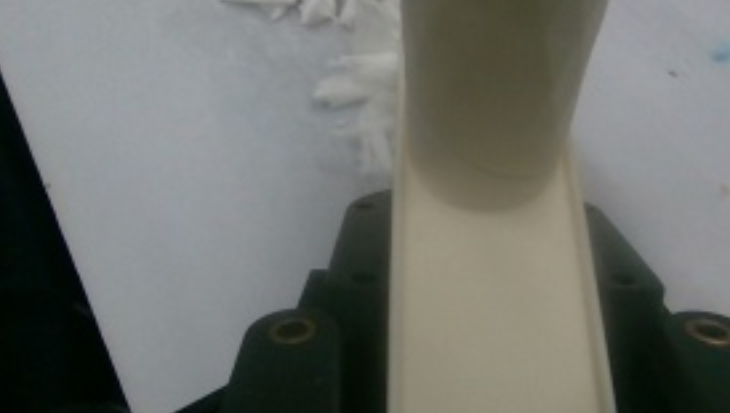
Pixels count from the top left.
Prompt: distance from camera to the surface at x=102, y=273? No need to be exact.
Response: It's roughly 18 cm from the lens.

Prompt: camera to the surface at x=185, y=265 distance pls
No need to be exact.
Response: The surface at x=185, y=265 sits about 18 cm away.

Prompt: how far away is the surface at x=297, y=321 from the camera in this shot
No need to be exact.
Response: Estimated at 8 cm.

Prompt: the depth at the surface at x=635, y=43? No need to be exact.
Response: It's 21 cm away.

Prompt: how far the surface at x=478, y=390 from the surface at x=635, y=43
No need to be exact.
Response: Looks like 18 cm.

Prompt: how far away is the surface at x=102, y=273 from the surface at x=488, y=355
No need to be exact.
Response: Looks like 14 cm.

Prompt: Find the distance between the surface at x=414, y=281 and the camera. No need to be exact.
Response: Close to 8 cm.

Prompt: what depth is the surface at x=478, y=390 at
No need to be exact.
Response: Close to 7 cm.

